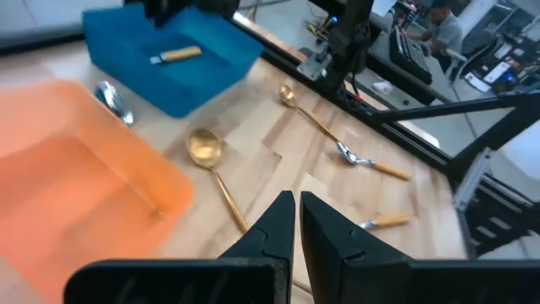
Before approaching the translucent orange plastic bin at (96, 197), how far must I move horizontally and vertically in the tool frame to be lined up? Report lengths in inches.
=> Left by 7.4 in, down by 3.1 in
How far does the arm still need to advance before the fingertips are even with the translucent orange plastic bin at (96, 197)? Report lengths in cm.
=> 14.5 cm
